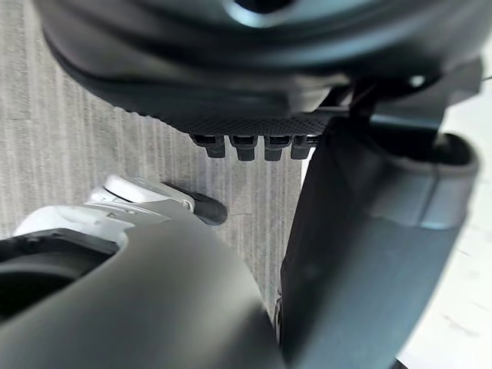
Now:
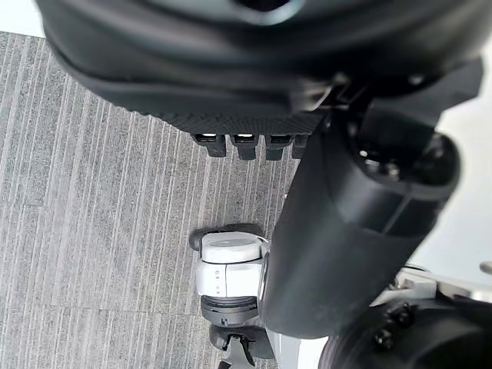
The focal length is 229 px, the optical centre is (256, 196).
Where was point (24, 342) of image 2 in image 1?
hidden
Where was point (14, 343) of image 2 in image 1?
hidden
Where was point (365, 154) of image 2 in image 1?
moved
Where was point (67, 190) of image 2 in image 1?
[53, 97]
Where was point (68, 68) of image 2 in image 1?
on the gripper
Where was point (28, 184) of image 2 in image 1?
[7, 95]
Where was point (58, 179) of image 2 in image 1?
[40, 85]
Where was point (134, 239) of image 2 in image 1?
[143, 147]
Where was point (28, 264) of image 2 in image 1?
[30, 186]
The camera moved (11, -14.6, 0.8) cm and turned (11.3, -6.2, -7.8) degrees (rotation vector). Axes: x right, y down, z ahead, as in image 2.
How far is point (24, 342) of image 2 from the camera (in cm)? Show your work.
In image 1: hidden, so can't triangulate
Estimated depth ≈ 54.0 cm
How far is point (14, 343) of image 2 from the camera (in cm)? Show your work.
In image 1: hidden, so can't triangulate
Estimated depth ≈ 53.6 cm
